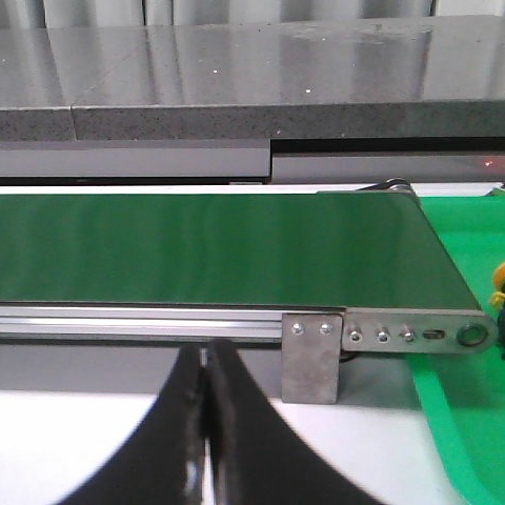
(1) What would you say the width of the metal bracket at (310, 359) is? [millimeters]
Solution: 33
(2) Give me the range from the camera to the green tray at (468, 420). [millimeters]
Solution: 305
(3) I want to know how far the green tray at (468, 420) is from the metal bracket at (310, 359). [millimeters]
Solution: 98
